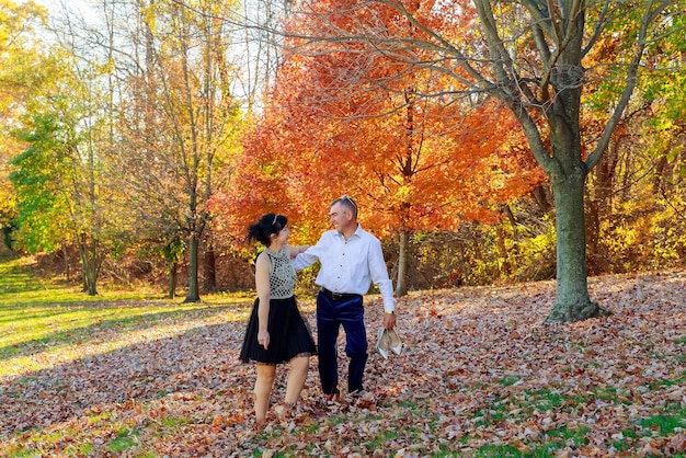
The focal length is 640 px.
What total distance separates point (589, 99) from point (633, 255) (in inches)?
360

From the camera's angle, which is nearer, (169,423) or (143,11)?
(169,423)

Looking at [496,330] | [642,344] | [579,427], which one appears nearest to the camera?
[579,427]

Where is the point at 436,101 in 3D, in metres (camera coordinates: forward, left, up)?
(13.72, -2.01, 2.74)

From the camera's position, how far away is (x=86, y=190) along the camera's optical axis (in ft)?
94.9

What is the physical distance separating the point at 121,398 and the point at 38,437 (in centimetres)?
173

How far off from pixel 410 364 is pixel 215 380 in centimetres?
275

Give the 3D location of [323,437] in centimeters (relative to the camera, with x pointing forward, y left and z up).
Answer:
(539, 16, -176)

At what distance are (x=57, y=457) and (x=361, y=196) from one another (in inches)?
390

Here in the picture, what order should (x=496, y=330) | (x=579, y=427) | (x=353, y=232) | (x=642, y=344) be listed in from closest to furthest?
(x=579, y=427)
(x=353, y=232)
(x=642, y=344)
(x=496, y=330)

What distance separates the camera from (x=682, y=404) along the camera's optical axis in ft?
16.5

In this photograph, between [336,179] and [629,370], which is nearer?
[629,370]

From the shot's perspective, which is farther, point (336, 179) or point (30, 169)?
point (30, 169)

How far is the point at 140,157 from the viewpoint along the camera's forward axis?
24.7 meters

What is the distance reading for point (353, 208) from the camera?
5.92m

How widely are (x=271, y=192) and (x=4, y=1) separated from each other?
24280 mm

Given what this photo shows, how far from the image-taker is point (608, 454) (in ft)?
13.6

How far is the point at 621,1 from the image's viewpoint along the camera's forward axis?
8641mm

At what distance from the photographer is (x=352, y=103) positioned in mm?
13539

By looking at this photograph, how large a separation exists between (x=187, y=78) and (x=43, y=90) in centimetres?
1100

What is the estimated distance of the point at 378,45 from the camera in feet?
32.0

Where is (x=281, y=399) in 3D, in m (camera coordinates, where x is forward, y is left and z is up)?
(7.19, 0.70, -1.92)

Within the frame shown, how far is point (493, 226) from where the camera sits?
75.5 feet
